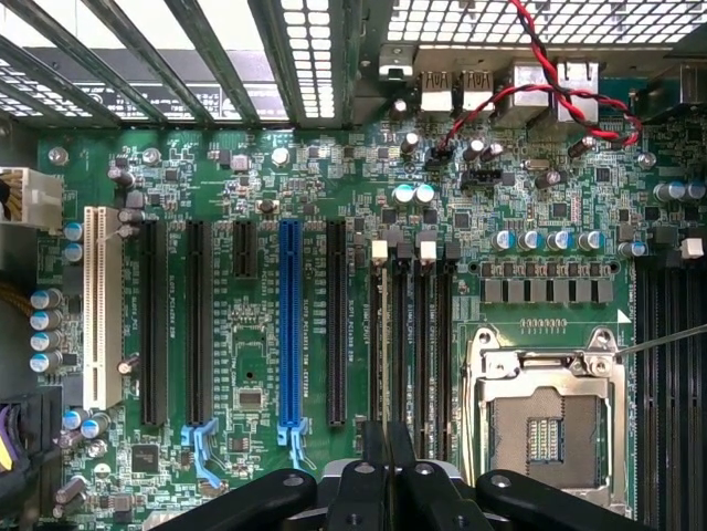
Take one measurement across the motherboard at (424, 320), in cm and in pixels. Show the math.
Physical span ≈ 27.0 cm
Opposite edges: (37, 332), (635, 314)
Apparent span = √((635 - 37)² + (332 - 314)²) = 598 px
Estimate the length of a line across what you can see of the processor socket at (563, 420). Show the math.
Physical span ≈ 7.6 cm
Opposite edges: (464, 420), (625, 420)
Apparent span = 625 - 464 = 161 px
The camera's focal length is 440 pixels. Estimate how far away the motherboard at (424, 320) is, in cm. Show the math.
Distance = focal length × physical span / apparent span = 440 × 27.0 / 598 = 19.9 cm
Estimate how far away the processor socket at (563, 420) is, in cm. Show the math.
Distance = focal length × physical span / apparent span = 440 × 7.6 / 161 = 20.8 cm
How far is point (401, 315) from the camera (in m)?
0.198
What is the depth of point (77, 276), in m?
0.192
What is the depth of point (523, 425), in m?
0.198
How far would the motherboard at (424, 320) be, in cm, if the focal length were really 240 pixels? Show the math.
Distance = focal length × physical span / apparent span = 240 × 27.0 / 598 = 10.8 cm
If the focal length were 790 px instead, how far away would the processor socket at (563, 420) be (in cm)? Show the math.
Distance = focal length × physical span / apparent span = 790 × 7.6 / 161 = 37.3 cm
